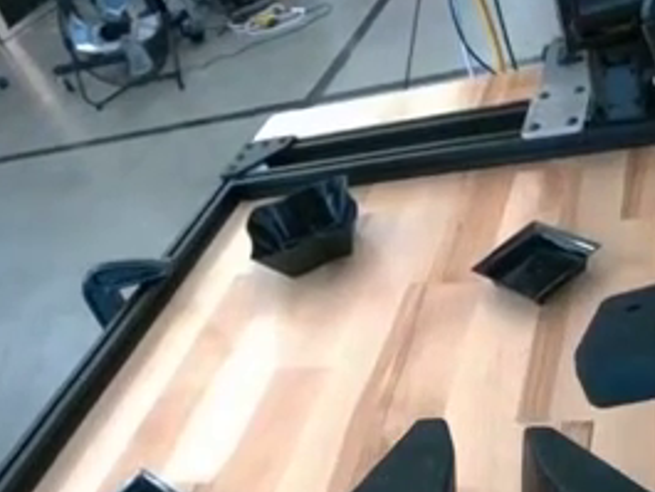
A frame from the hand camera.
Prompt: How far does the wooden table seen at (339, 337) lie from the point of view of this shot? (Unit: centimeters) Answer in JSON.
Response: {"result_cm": 55.0}

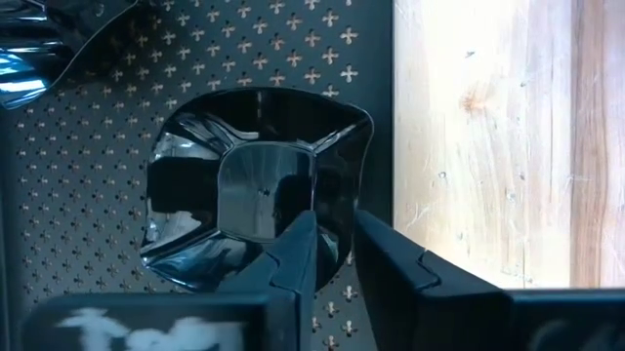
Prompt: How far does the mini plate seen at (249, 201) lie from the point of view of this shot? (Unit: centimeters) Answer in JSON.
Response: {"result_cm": 14.3}

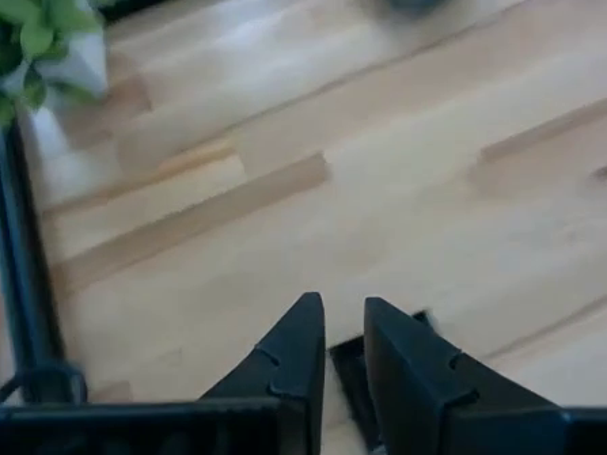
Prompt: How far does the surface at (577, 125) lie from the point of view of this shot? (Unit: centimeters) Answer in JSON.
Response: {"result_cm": 29.1}

